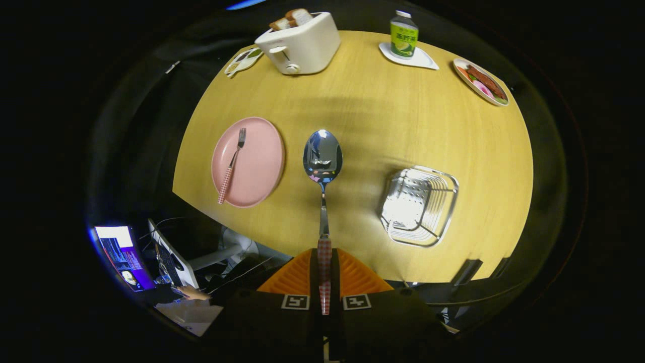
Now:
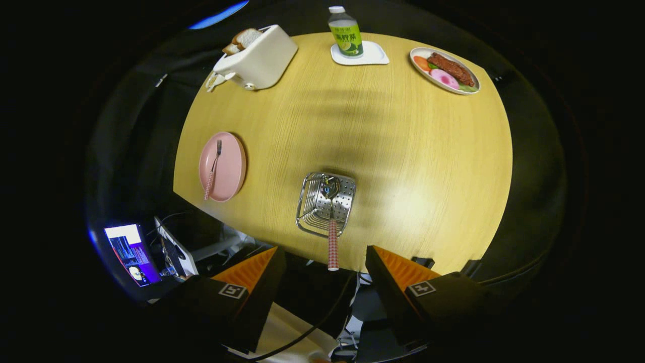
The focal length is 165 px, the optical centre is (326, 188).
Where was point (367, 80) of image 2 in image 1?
[422, 81]
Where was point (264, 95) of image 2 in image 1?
[307, 81]
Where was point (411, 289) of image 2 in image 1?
on the gripper
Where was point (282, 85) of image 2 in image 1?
[330, 73]
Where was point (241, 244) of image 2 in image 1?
[242, 253]
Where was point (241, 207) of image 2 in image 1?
[271, 214]
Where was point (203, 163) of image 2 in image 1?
[217, 158]
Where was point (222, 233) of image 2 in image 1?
[221, 241]
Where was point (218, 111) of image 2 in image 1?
[241, 97]
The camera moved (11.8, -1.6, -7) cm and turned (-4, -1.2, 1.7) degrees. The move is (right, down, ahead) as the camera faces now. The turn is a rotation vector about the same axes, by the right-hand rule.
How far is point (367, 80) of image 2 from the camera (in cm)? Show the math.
Same point in image 1: (422, 81)
Lens distortion: too large to triangulate
Depth by eye: about 29.0 cm
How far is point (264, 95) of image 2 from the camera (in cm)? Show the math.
Same point in image 1: (307, 81)
Lens distortion: too large to triangulate
Depth by eye: about 35.3 cm
